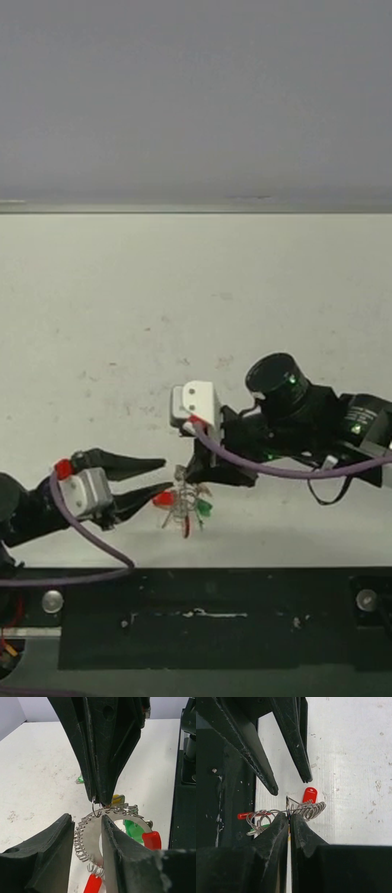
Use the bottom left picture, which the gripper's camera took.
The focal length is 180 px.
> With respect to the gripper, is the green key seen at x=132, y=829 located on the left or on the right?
From what I can see, right.
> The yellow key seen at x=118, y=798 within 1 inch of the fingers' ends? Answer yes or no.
No
